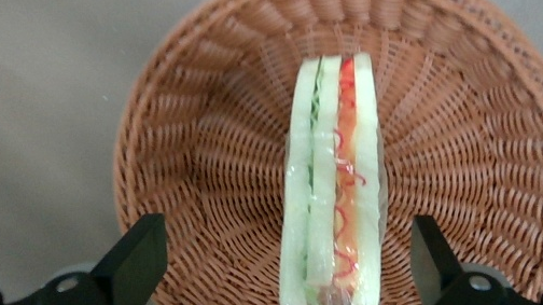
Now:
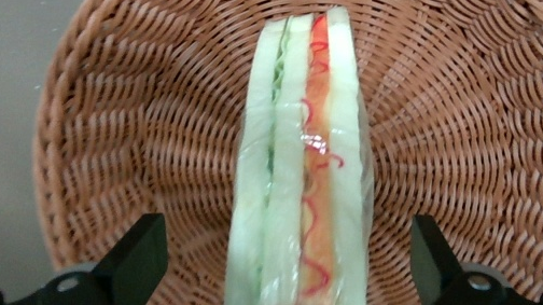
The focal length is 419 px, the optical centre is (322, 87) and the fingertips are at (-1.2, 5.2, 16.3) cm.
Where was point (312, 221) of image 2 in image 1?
[343, 225]
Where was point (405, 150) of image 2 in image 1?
[409, 167]
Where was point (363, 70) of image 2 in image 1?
[379, 102]
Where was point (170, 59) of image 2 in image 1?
[221, 83]
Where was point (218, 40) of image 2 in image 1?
[261, 69]
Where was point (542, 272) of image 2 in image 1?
[511, 268]
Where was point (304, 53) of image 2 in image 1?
[335, 91]
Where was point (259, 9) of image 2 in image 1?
[296, 47]
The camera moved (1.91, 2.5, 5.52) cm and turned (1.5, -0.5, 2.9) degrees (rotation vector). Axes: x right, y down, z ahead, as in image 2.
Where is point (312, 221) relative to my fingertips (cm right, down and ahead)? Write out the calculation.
In image 1: (343, 225)
Lens distortion: small
With the camera's turn undone = (343, 225) rotated by (-1.5, 0.5, -2.9) degrees = (354, 236)
Parallax in x = 354 - 312 = 42 px
Pixels from centre = 354 - 322 = 32 px
Depth = (focal length · move right - pixels from centre · move ahead) / parallax = (419 · 1.91 - 32 · 5.52) / 42 = (800.29 - 176.64) / 42 = 623.65 / 42 = 14.8 cm
Right of the camera = (x - centre x) · depth / focal length = (312 - 322) · 14.8 / 419 = -0.4 cm
Down from the camera = (y - centre y) · depth / focal length = (221 - 87) · 14.8 / 419 = 4.7 cm
Offset = (right, down, depth) - fingertips = (-0.4, 4.7, 14.8) - (-1.2, 5.2, 16.3) = (0.8, -0.5, -1.5) cm
Would the fingertips close on that exact spot? yes
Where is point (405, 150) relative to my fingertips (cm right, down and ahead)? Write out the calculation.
In image 1: (409, 167)
Lens distortion: small
With the camera's turn undone = (409, 167) rotated by (-1.5, 0.5, -2.9) degrees = (418, 174)
Parallax in y = 174 - 150 = 24 px
Pixels from centre = 174 - 87 = 87 px
Depth = (focal length · move down - pixels from centre · move ahead) / parallax = (419 · 2.5 - 87 · 5.52) / 24 = (1047.5 - 480.24) / 24 = 567.26 / 24 = 23.6 cm
Right of the camera = (x - centre x) · depth / focal length = (405 - 322) · 23.6 / 419 = 4.7 cm
Down from the camera = (y - centre y) · depth / focal length = (150 - 87) · 23.6 / 419 = 3.5 cm
Offset = (right, down, depth) - fingertips = (4.7, 3.5, 23.6) - (-1.2, 5.2, 16.3) = (5.9, -1.7, 7.3) cm
Would the fingertips close on that exact spot? no
